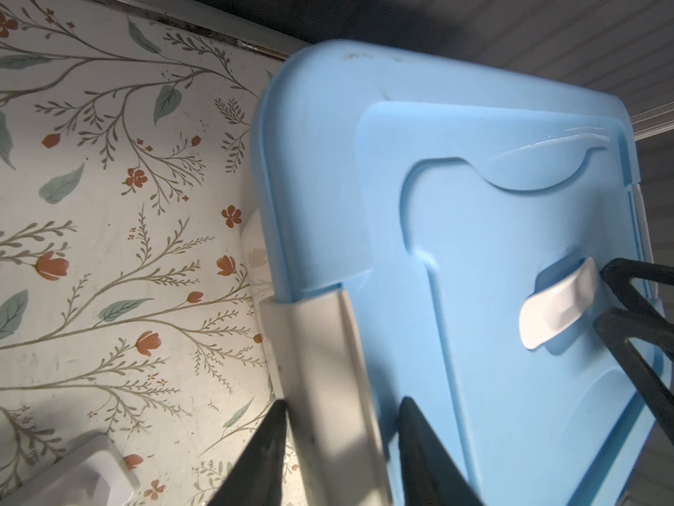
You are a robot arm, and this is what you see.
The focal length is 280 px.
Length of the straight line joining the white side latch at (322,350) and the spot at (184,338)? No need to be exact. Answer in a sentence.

The real-world distance between the white side latch at (322,350) and the spot at (184,338) is approximately 0.19 meters.

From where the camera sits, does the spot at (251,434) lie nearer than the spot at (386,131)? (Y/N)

N

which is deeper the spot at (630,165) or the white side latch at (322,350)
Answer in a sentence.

Given the spot at (630,165) and the white side latch at (322,350), the farther one from the lens is the spot at (630,165).

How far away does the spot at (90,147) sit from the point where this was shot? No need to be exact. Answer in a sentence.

As far as I can tell, the spot at (90,147) is 0.20 meters from the camera.

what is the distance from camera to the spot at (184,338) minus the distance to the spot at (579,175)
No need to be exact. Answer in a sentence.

With the spot at (579,175) set to zero depth, the spot at (184,338) sits at 0.04 meters.

